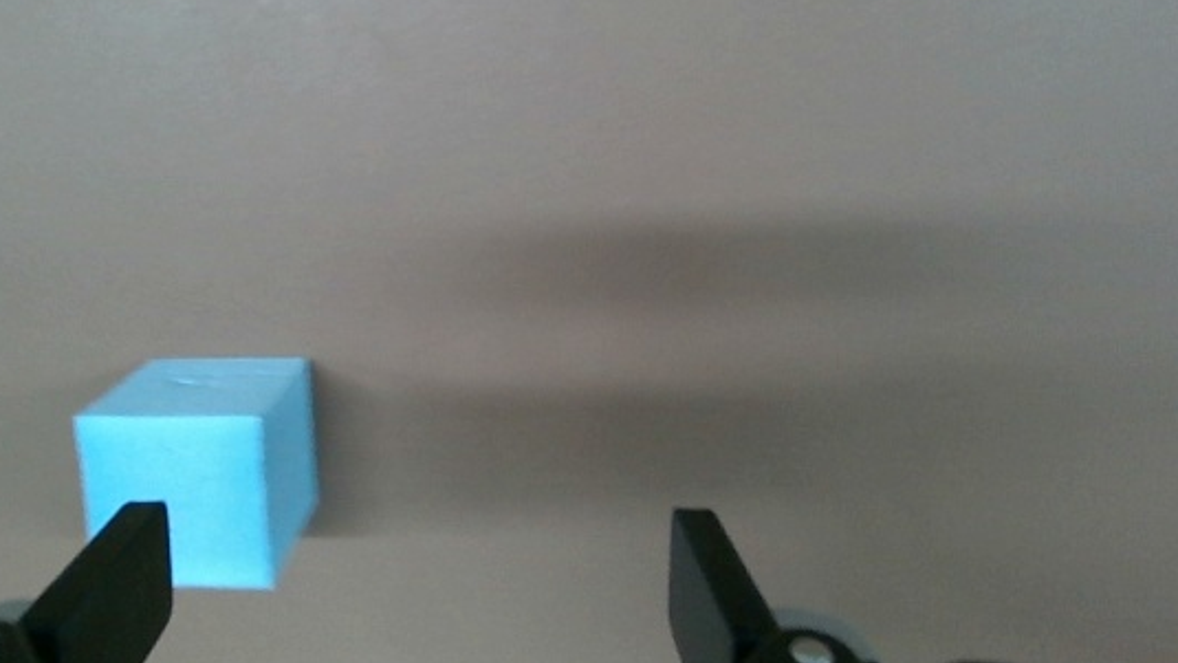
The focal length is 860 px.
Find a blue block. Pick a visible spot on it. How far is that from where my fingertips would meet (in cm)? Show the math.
Where the fingertips would meet: at (427, 525), depth: about 16.4 cm
Blue block: at (205, 437), depth: about 26.5 cm
Forward = object depth - fingertip depth = 26.5 - 16.4 = 10.1 cm
Right of the fingertips: about -7.6 cm
Down from the fingertips: about 1.0 cm
Distance = sqrt(forward^2 + right^2 + down^2) = sqrt(10.1^2 + (-7.6)^2 + 1.0^2) = 12.7 cm
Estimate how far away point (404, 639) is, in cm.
33.7
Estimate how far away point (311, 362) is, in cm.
32.2
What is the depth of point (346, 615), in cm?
33.6
